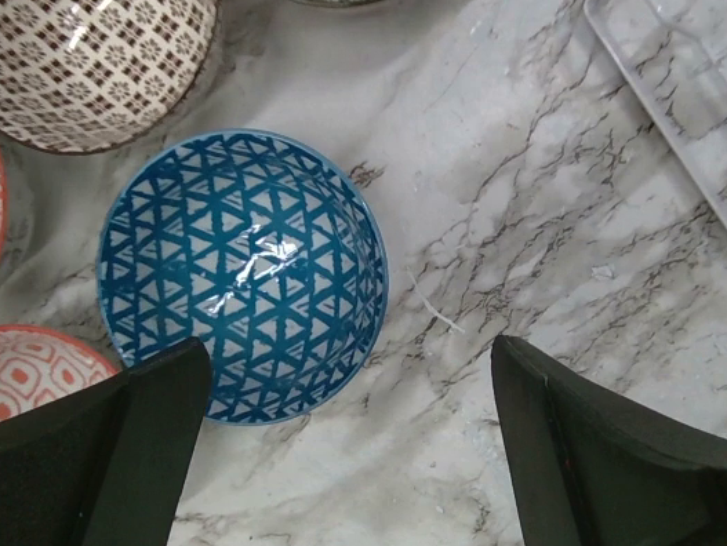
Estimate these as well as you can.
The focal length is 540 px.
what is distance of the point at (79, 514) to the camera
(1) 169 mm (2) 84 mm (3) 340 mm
2
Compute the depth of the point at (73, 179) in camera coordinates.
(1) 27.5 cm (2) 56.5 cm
1
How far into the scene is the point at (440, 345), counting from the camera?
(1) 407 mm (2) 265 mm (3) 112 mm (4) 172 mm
2
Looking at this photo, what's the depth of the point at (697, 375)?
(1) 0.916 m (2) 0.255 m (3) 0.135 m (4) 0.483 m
2
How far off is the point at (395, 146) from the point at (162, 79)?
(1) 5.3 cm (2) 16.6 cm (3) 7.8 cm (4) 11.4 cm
4
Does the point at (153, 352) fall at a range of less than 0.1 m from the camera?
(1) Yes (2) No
2
